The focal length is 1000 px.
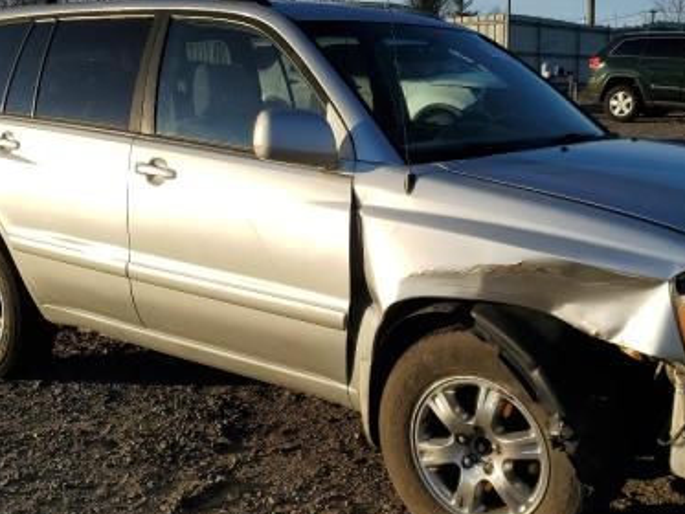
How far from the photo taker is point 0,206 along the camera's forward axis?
487cm

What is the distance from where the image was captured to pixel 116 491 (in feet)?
13.0

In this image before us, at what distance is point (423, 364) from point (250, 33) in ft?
5.24

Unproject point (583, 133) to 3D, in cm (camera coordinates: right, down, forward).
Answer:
(104, -54, 431)

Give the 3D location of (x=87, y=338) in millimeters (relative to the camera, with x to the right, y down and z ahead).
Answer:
(-1505, 486, 6021)

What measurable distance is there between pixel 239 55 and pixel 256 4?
216 millimetres

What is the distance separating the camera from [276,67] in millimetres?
3957

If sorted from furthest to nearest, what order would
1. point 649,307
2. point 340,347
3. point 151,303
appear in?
point 151,303
point 340,347
point 649,307

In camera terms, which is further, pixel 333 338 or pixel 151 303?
pixel 151 303

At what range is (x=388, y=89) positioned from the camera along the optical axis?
152 inches

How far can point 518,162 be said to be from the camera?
362cm

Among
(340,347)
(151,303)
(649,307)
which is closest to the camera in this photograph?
(649,307)

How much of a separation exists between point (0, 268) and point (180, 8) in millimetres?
1632

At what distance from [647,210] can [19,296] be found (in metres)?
3.20

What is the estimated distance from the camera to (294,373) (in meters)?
3.86

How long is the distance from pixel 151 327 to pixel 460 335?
5.55 ft

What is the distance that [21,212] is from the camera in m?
4.76

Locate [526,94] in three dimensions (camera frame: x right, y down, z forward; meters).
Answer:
(0.82, -0.72, 4.47)

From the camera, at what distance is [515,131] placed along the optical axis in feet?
13.4

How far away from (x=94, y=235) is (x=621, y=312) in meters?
2.43

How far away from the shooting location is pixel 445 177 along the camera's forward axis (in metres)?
3.40

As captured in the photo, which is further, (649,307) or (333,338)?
(333,338)
